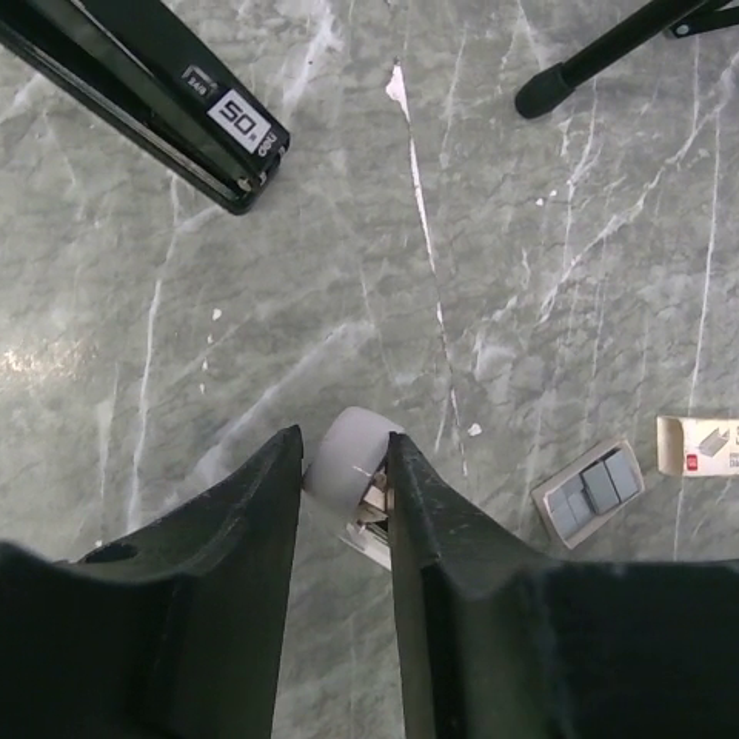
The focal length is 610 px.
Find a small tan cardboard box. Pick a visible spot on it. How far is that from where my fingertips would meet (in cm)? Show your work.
Where the fingertips would meet: at (343, 445), depth ≈ 14.9 cm
Small tan cardboard box: at (696, 447), depth ≈ 31.6 cm
Ahead = object depth - fingertip depth = 31.6 - 14.9 = 16.7 cm
Right of the fingertips ≈ 18.0 cm
Down from the fingertips ≈ 2.1 cm
Straight-line distance = √(ahead² + right² + down²) = √(16.7² + 18.0² + 2.1²) = 24.6 cm
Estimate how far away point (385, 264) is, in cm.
26.9
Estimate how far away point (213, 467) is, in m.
0.234
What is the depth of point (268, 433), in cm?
24.4
